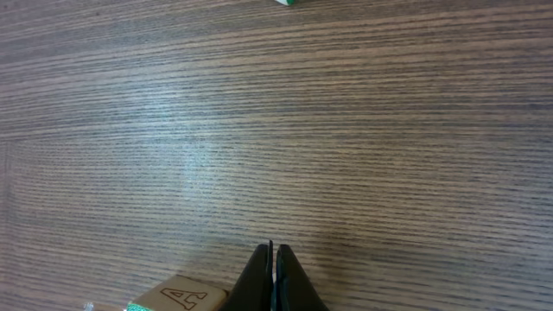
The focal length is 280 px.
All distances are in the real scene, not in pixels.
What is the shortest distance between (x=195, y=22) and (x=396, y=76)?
0.10 m

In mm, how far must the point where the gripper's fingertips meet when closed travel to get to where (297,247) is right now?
30

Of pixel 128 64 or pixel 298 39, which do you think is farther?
pixel 128 64

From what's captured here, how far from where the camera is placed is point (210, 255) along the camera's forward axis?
13.3 cm

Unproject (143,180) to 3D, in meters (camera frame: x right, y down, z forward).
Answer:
(-0.068, 0.014, 0.145)

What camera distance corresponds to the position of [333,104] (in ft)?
0.40

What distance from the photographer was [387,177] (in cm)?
11.4

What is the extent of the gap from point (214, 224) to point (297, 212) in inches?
1.60

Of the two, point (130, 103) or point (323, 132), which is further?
point (130, 103)

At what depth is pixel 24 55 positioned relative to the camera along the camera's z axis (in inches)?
6.74

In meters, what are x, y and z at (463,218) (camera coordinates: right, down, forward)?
(0.073, 0.024, 0.107)

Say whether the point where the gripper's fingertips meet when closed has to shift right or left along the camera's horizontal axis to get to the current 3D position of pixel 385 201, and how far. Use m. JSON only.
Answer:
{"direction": "right", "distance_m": 0.046}

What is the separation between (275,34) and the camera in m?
0.13

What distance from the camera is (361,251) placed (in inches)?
4.55

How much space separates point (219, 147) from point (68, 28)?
0.12 metres

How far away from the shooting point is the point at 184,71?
141 mm

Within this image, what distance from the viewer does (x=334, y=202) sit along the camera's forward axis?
0.12 m

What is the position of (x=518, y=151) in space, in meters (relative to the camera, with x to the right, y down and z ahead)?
(0.090, -0.001, 0.103)

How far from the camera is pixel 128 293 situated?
145mm

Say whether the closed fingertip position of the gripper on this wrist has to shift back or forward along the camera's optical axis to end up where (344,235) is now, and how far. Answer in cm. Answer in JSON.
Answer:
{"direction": "forward", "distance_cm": 2.3}

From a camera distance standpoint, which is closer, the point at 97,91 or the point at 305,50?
the point at 305,50

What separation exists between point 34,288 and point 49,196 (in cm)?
5.4

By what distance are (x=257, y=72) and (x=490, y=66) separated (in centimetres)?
9.4

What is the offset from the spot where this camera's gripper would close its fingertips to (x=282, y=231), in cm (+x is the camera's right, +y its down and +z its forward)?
(0.4, -0.1, 3.0)

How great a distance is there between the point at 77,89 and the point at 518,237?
221 mm
